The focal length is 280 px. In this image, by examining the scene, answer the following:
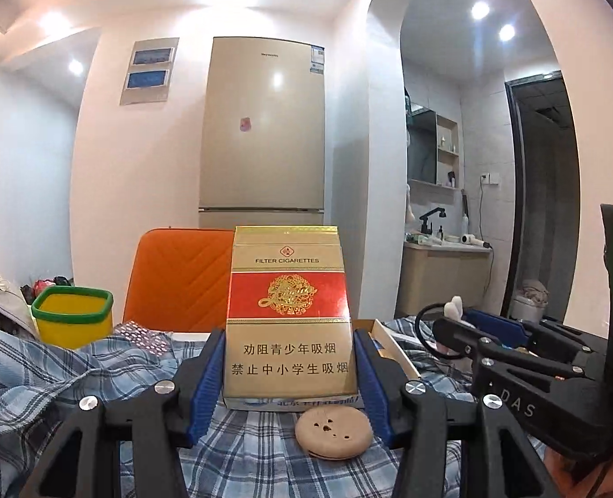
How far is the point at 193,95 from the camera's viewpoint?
1379 mm

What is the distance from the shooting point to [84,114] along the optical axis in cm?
115.9

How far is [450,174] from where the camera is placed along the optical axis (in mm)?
1968

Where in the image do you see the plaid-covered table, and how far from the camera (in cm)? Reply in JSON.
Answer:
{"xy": [245, 475], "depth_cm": 17.7}

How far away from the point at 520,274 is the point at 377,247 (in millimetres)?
1437

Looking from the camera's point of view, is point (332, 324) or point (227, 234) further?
point (227, 234)

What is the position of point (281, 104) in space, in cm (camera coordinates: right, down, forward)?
(-9.7, -62.3, 105.6)

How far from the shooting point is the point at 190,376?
0.08 meters

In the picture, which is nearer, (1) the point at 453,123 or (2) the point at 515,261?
(2) the point at 515,261

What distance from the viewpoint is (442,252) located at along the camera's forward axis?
147.0cm

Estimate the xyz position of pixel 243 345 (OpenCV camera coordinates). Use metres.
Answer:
(-0.026, 0.040, 0.108)

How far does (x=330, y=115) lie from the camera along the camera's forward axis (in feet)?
5.46

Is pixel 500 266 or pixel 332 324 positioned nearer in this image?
pixel 332 324

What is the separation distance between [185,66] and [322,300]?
6.081ft

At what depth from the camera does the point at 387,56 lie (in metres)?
1.24

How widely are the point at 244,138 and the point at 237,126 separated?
6.1cm

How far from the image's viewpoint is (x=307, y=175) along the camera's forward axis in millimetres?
1132

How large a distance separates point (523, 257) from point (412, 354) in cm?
203.2
